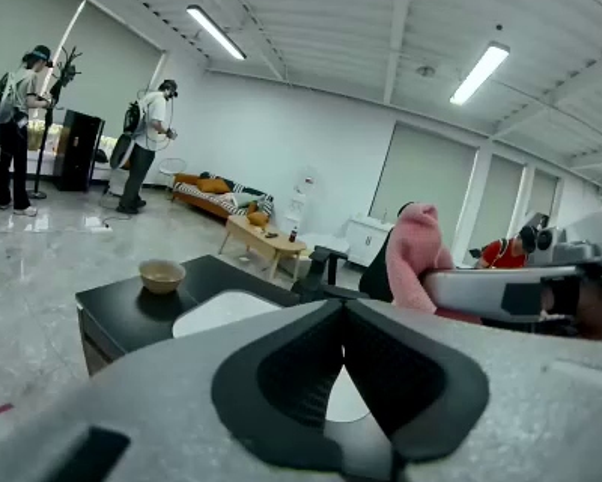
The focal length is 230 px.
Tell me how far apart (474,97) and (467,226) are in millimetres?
2090

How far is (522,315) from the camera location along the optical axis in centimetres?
9.8

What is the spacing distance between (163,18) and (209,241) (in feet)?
11.99

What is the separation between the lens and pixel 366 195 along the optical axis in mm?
3504

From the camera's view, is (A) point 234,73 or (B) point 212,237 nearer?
(B) point 212,237

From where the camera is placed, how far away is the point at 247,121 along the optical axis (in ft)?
12.55

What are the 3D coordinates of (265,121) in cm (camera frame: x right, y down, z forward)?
(-70.0, -211.7, 374.2)

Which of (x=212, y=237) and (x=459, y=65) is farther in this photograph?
(x=212, y=237)

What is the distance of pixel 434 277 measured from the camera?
13.3cm

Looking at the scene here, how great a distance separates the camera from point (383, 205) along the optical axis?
3.50 metres

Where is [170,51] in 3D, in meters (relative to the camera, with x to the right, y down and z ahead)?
(-2.485, -3.118, 2.949)

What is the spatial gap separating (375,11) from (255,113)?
285.8cm

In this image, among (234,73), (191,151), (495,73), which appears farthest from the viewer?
(191,151)

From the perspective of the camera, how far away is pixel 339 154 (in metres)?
3.52

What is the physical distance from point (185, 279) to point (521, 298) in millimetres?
721

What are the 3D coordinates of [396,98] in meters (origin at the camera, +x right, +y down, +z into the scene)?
(1.495, -2.248, 2.932)

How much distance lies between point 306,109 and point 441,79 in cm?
229.6

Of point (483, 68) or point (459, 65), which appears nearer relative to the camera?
point (483, 68)

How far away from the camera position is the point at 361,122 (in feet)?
10.94

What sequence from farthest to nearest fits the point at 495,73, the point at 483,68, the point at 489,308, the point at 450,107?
the point at 450,107, the point at 495,73, the point at 483,68, the point at 489,308

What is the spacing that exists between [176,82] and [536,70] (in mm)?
5480

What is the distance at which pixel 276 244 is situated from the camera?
2.19 metres

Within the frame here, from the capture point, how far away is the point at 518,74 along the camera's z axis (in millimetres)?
1274
